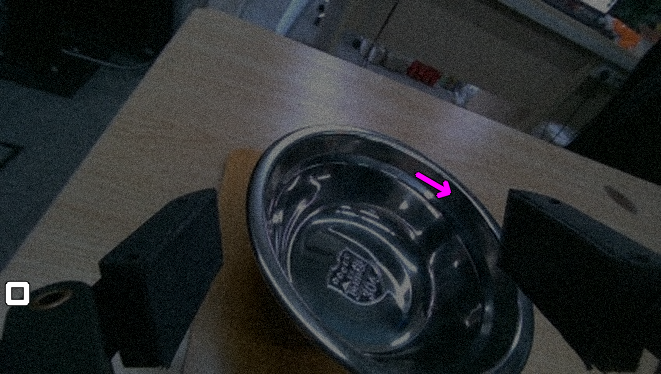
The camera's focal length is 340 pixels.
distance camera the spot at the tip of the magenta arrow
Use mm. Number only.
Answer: 191
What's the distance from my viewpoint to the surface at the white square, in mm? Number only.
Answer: 121
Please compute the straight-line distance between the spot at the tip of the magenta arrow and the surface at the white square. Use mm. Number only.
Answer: 196
